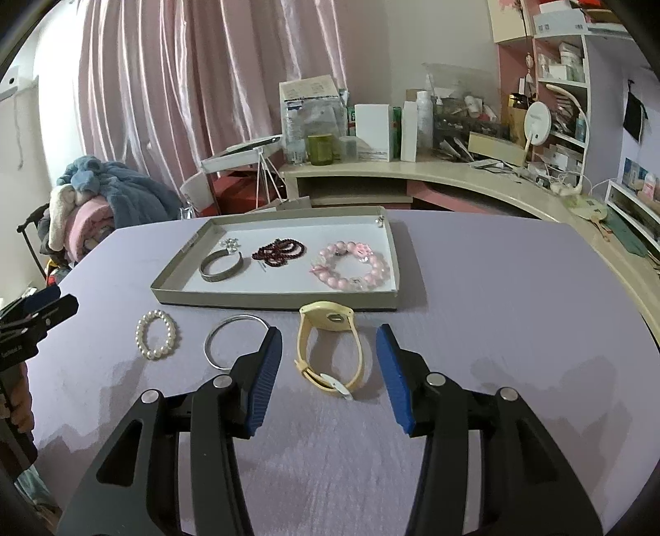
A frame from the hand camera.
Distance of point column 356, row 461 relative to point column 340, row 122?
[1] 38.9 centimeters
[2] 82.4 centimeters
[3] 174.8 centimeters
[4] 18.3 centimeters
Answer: [2] 82.4 centimeters
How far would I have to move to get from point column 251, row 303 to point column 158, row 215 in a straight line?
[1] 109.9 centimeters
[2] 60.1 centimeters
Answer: [1] 109.9 centimeters
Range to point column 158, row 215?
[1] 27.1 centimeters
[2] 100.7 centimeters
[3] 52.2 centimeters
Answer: [2] 100.7 centimeters
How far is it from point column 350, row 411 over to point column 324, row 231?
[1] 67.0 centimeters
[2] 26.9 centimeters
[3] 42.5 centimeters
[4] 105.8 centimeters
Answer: [2] 26.9 centimeters
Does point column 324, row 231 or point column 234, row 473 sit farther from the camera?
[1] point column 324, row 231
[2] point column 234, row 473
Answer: [1] point column 324, row 231
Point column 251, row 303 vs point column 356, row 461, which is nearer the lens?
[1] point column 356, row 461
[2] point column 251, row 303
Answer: [1] point column 356, row 461
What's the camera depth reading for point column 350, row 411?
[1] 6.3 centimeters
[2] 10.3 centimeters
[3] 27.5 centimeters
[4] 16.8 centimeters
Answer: [4] 16.8 centimeters
